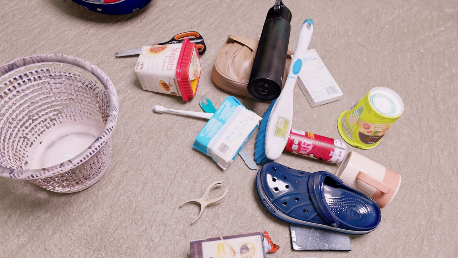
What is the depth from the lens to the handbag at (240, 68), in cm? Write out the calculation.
Opposite edges: (214, 58), (285, 79)
Real span across the line of sight ≈ 17.9 cm
Apparent span = √((285 − 214)² + (79 − 58)²) = 74 px
Focal length ≈ 330 px
Depth = focal length × real span ÷ apparent span = 330 × 17.9 ÷ 74 = 79.8 cm
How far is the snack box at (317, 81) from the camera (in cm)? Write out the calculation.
Opposite edges: (306, 50), (337, 100)
Real span across the line of sight ≈ 15.0 cm
Apparent span = √((337 − 306)² + (100 − 50)²) = 59 px
Depth = focal length × real span ÷ apparent span = 330 × 15.0 ÷ 59 = 83.9 cm
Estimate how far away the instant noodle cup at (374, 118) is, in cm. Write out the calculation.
Opposite edges: (391, 89), (348, 143)
Real span across the line of sight ≈ 15.7 cm
Apparent span = √((391 − 348)² + (143 − 89)²) = 69 px
Depth = focal length × real span ÷ apparent span = 330 × 15.7 ÷ 69 = 75.1 cm
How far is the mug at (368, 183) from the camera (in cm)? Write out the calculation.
Opposite edges: (343, 160), (395, 195)
Real span across the line of sight ≈ 12.7 cm
Apparent span = √((395 − 343)² + (195 − 160)²) = 63 px
Depth = focal length × real span ÷ apparent span = 330 × 12.7 ÷ 63 = 66.5 cm
